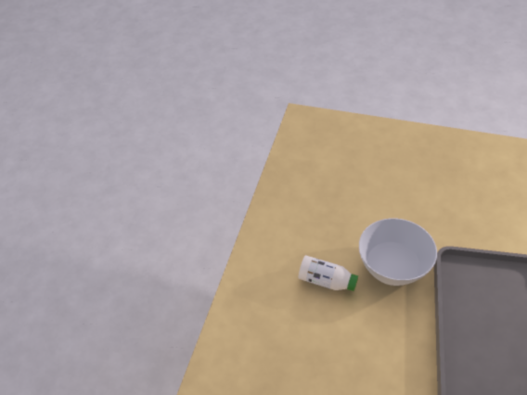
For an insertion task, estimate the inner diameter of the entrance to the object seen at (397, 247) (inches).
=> approx. 5.3 in
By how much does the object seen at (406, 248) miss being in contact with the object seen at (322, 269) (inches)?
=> approx. 0.8 in
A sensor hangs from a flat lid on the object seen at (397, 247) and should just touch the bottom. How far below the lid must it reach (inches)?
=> approx. 1.9 in
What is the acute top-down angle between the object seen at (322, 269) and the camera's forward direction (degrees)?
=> approx. 67 degrees
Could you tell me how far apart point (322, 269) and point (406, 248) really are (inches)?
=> approx. 7.2 in
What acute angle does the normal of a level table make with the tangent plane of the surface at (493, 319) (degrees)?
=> approx. 90 degrees
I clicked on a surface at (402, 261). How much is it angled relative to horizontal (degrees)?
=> approx. 0 degrees
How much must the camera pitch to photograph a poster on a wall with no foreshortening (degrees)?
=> approx. 50 degrees
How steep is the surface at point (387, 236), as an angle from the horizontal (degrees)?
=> approx. 62 degrees
